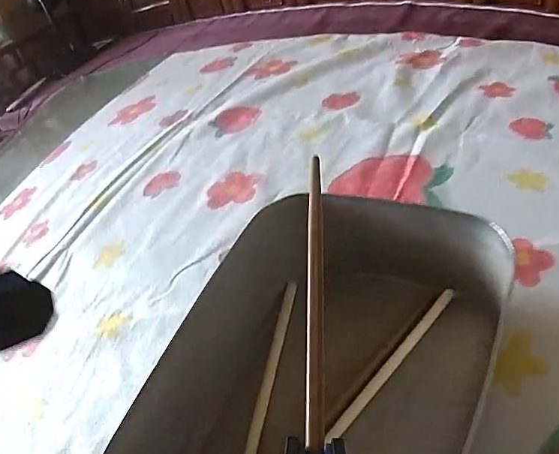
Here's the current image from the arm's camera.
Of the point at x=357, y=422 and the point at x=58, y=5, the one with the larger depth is the point at x=58, y=5.
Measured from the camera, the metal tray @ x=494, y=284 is 19cm away.
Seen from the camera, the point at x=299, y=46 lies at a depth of 57cm.
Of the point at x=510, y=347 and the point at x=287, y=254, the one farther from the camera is the point at x=287, y=254.
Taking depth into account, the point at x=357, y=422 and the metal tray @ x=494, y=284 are 9cm apart.
